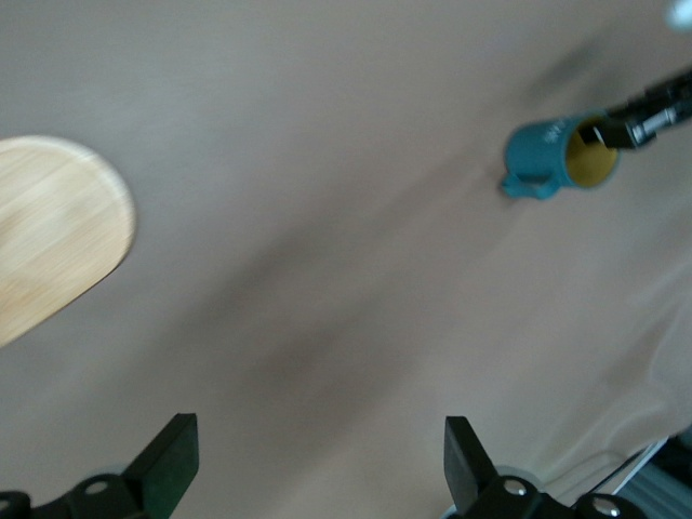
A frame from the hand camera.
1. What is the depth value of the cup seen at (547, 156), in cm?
45.3 cm
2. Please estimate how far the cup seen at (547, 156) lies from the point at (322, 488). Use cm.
47.8 cm
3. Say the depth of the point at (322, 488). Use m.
0.527 m
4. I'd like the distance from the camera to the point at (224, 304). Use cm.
43.9 cm
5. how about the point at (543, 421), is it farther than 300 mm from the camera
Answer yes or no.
yes
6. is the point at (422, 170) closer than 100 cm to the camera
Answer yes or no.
yes
